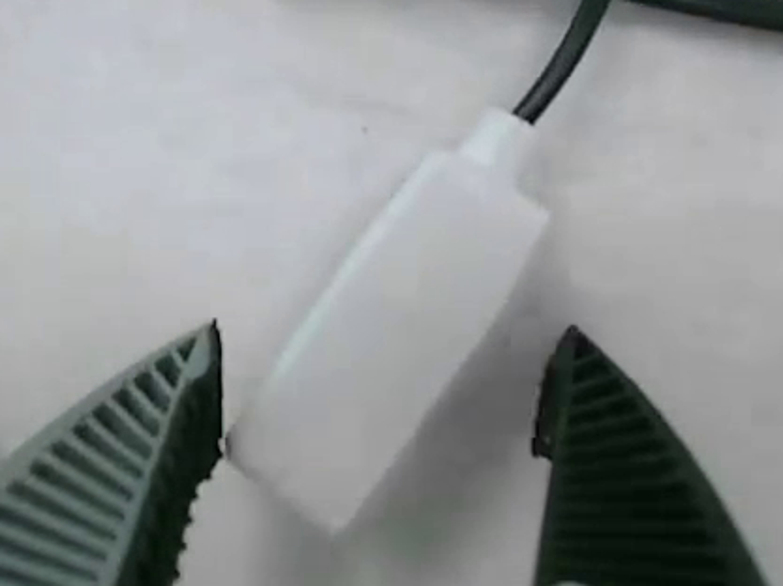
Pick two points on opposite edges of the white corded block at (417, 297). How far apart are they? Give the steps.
Actual size ≈ 6.8 cm
Edges: (278, 492), (533, 138)
Apparent size = √((533 - 278)² + (492 - 138)²) = 436 px
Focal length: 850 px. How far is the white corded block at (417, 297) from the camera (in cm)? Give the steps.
Depth = focal length · actual size / apparent size = 850 · 6.8 / 436 = 13.3 cm
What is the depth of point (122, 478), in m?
0.096
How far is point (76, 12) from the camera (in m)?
0.170
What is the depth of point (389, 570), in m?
0.156
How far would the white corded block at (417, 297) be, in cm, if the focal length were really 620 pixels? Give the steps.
Depth = focal length · actual size / apparent size = 620 · 6.8 / 436 = 9.7 cm
